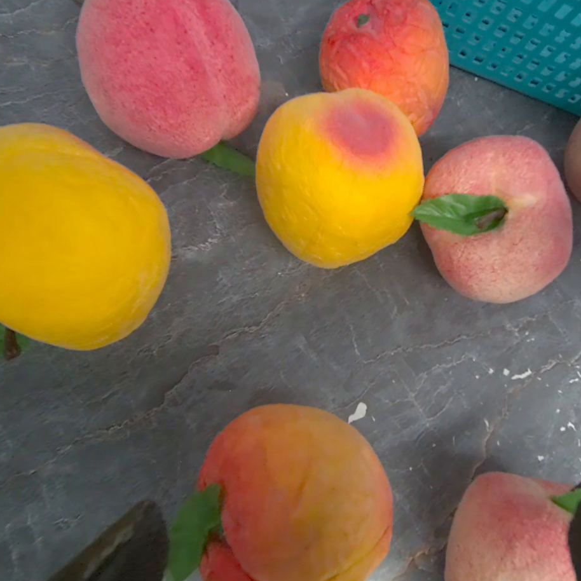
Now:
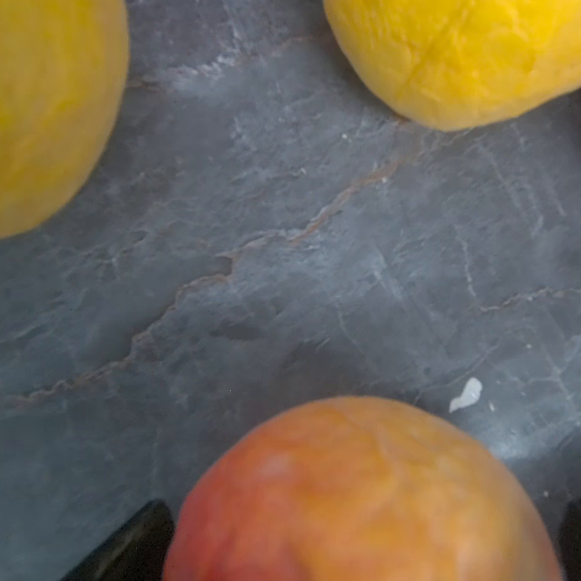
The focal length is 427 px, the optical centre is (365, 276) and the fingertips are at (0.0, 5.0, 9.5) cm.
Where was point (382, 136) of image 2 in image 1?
[300, 271]
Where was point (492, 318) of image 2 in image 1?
[370, 366]
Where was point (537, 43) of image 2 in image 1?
[355, 236]
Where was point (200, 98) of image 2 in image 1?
[199, 262]
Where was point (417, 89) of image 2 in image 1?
[309, 253]
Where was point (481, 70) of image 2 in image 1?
[335, 247]
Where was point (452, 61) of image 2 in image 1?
[321, 244]
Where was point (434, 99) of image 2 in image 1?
[317, 257]
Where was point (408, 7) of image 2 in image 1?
[298, 225]
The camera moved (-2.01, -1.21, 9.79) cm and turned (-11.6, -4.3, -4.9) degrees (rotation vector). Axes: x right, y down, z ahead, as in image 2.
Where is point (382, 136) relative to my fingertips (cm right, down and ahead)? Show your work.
Match in image 1: (300, 271)
Lens distortion: small
Corrected for the turn = (300, 271) rotated by (11.6, 4.3, 4.9) degrees = (336, 179)
Disparity in x = 336 - 382 = -46 px
Pixels from centre = 336 - 365 = -29 px
Depth = (focal length × move right - pixels from centre × move ahead) / disparity = (427 × (-2.01) - (-29) × 9.79) / (-46) = (-858.27 - (-283.91)) / (-46) = -574.36 / (-46) = 12.5 cm
Right of the camera ≈ 0.5 cm
Down from the camera ≈ -3.8 cm
Offset = (right, down, depth) - fingertips = (0.5, -3.8, 12.5) - (0.0, 5.0, 9.5) = (0.5, -8.8, 3.0) cm
Would the fingertips close on that exact spot? no
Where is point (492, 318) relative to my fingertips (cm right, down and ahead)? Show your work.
Match in image 1: (370, 366)
Lens distortion: small
Corrected for the turn = (370, 366) rotated by (11.6, 4.3, 4.9) degrees = (398, 280)
Disparity in x = 398 - 492 = -94 px
Pixels from centre = 398 - 365 = 33 px
Depth = (focal length × move right - pixels from centre × move ahead) / disparity = (427 × (-2.01) - 33 × 9.79) / (-94) = (-858.27 - 323.07) / (-94) = -1181.34 / (-94) = 12.6 cm
Right of the camera = (x - centre x) × depth / focal length = (492 - 365) × 12.6 / 427 = 3.7 cm
Down from the camera = (y - centre y) × depth / focal length = (318 - 276) × 12.6 / 427 = 1.2 cm
Offset = (right, down, depth) - fingertips = (3.7, 1.2, 12.6) - (0.0, 5.0, 9.5) = (3.7, -3.8, 3.1) cm
Would the fingertips close on that exact spot? no
